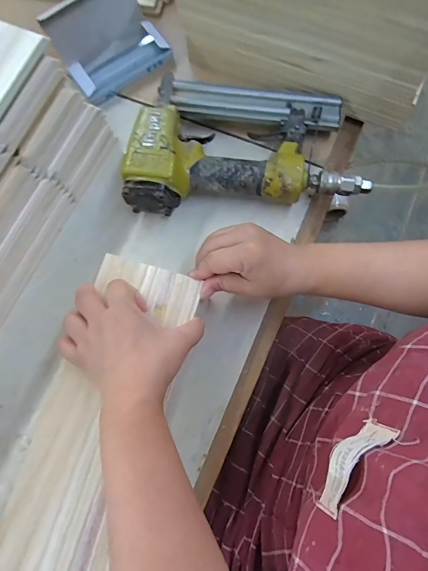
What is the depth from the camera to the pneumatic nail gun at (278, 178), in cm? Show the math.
Opposite edges: (127, 203), (372, 183)
Real size parallel to the image plane ≈ 27.5 cm
Size in pixels = √((372 − 127)² + (203 − 183)²) = 246 px
Focal length ≈ 350 px
Depth = focal length × real size ÷ size in pixels = 350 × 27.5 ÷ 246 = 39.1 cm
